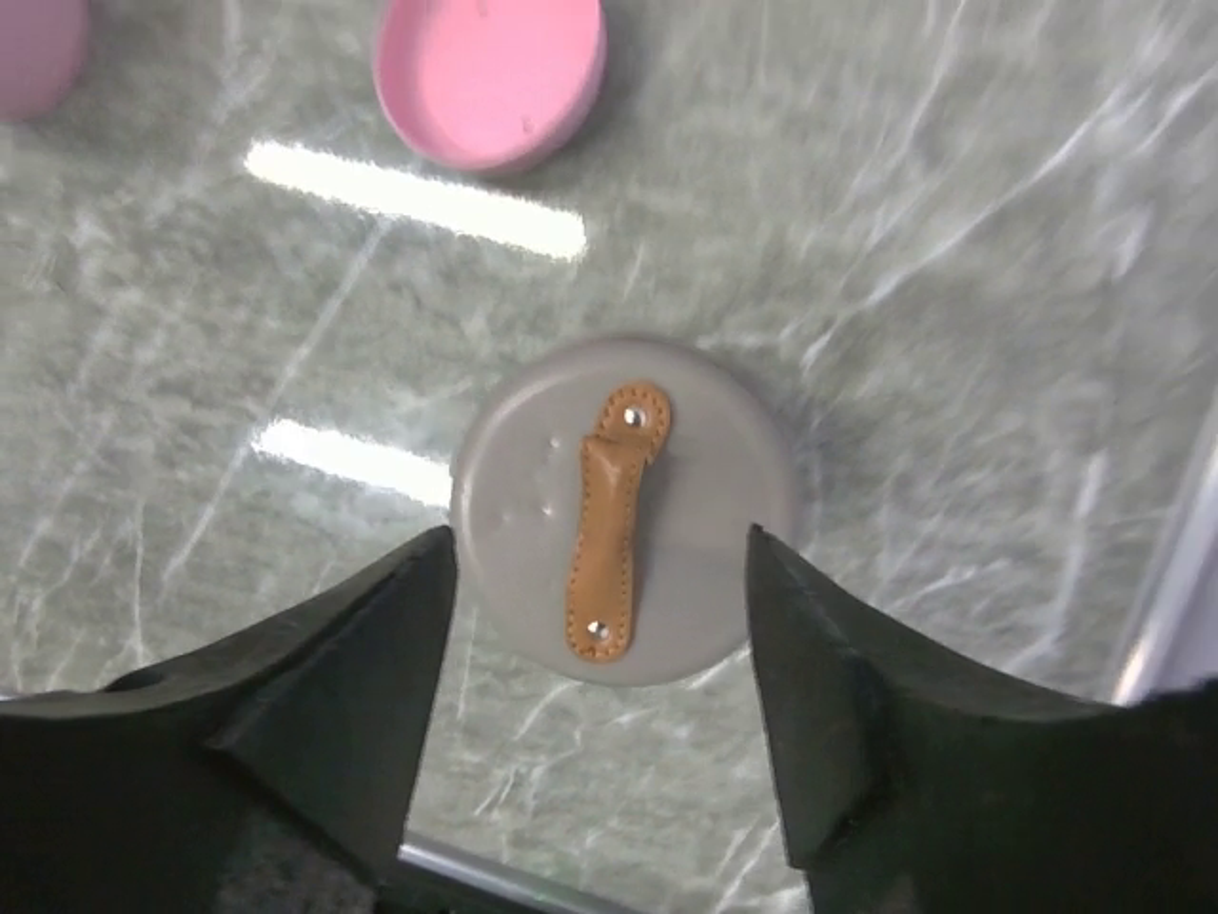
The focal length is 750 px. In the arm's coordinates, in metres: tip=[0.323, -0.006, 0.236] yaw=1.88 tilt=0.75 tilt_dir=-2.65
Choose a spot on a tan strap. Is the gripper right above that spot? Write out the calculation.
Tan strap: pixel (606, 545)
Spot straight below the gripper: (638, 493)
Error right in the image ≈ -0.010 m
Error up in the image ≈ -0.015 m
Image right, in the arm's axes = (cos(yaw), sin(yaw)) = (cos(1.88), sin(1.88)) = (-0.304, 0.953)
Image up, in the arm's axes = (-sin(yaw), cos(yaw)) = (-0.953, -0.304)
Move = error right * image right + error up * image up = -0.010 * (-0.304, 0.953) + (-0.015) * (-0.953, -0.304) = (0.017, -0.005) m
New position = tip + move = (0.323, -0.006) + (0.017, -0.005) = (0.340, -0.011) m
Length of the move = sqrt(0.017^2 + (-0.005)^2) = 0.018 m
Lined up (within 0.02 m)? 0.018 < 0.02, so yes
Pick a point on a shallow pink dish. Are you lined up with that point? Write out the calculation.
Shallow pink dish: pixel (491, 77)
Spot straight below the gripper: (638, 493)
Error right in the image ≈ -0.097 m
Error up in the image ≈ 0.167 m
Image right, in the arm's axes = (cos(yaw), sin(yaw)) = (cos(1.88), sin(1.88)) = (-0.304, 0.953)
Image up, in the arm's axes = (-sin(yaw), cos(yaw)) = (-0.953, -0.304)
Move = error right * image right + error up * image up = -0.097 * (-0.304, 0.953) + 0.167 * (-0.953, -0.304) = (-0.130, -0.143) m
New position = tip + move = (0.323, -0.006) + (-0.130, -0.143) = (0.193, -0.149) m
Length of the move = sqrt((-0.130)^2 + (-0.143)^2) = 0.193 m
Lined up (within 0.02 m)? 0.193 >= 0.02, so no
